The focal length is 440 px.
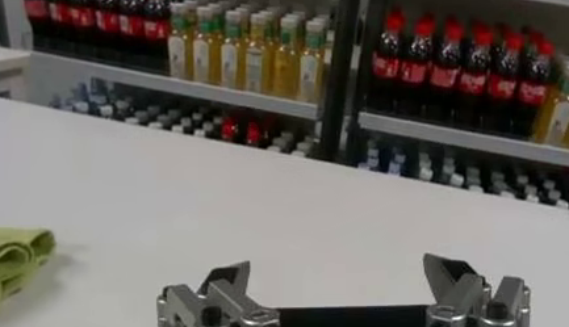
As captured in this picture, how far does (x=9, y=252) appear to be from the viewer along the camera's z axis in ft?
1.240

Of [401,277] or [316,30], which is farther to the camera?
[316,30]

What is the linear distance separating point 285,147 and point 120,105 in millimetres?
523

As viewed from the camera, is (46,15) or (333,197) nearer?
(333,197)

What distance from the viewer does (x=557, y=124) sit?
982 millimetres

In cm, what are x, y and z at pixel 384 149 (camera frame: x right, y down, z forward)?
(30.4, -4.4, 129.8)

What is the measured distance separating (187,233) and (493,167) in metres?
1.054

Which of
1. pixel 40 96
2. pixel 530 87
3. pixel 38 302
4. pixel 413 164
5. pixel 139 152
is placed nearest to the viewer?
pixel 38 302

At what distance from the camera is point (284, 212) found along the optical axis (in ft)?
1.638

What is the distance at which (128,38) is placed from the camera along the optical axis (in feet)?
4.002

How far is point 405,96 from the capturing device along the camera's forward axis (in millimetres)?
1075

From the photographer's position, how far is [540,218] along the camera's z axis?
52.8 cm

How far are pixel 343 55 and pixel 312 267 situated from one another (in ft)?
2.171

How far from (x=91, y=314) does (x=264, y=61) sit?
0.882 meters

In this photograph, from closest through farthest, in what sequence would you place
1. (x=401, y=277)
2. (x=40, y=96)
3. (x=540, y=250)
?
1. (x=401, y=277)
2. (x=540, y=250)
3. (x=40, y=96)

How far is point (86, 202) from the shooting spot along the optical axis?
1.598 ft

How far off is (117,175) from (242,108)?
32.99 inches

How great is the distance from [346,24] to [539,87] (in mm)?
478

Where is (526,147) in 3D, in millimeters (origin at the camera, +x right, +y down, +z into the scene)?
(581, -38, 992)

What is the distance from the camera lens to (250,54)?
1.138 metres

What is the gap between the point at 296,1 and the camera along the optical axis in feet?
4.458

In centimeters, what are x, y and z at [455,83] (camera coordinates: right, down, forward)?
(41.8, -19.6, 103.2)

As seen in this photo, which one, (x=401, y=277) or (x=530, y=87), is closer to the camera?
(x=401, y=277)
